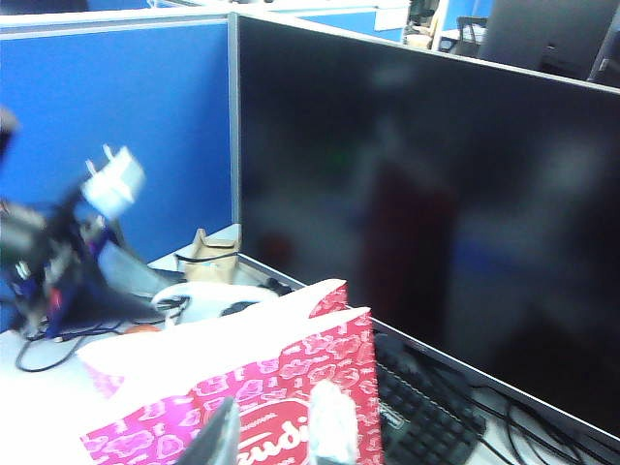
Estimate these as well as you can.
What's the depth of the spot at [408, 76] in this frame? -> 0.441 meters
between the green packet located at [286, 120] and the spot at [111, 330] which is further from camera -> I can't tell, because I don't see any green packet.
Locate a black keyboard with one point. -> [426, 408]
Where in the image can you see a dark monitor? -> [436, 194]
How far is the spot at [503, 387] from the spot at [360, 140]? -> 0.343 meters
